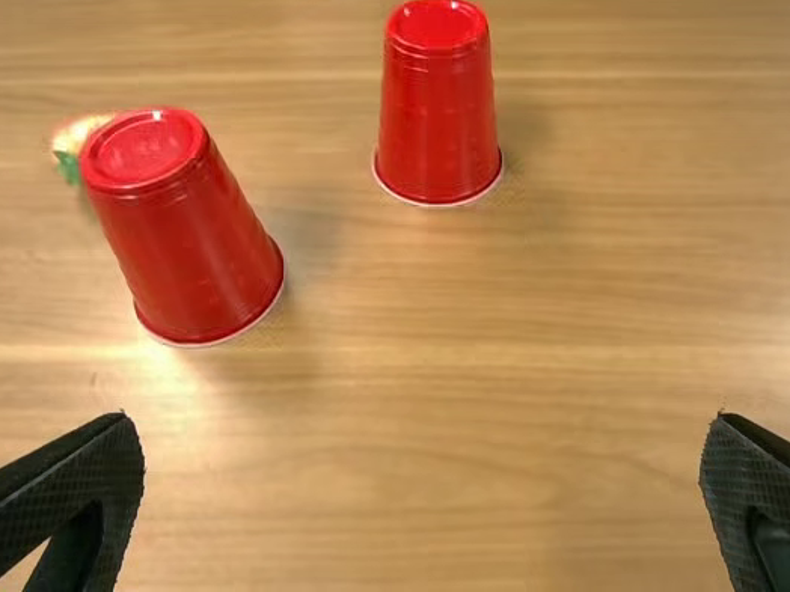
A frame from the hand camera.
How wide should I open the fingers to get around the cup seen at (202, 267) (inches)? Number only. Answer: 2.8
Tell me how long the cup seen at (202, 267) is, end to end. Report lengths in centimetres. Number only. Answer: 13.8
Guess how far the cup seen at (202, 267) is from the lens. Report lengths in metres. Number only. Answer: 0.312
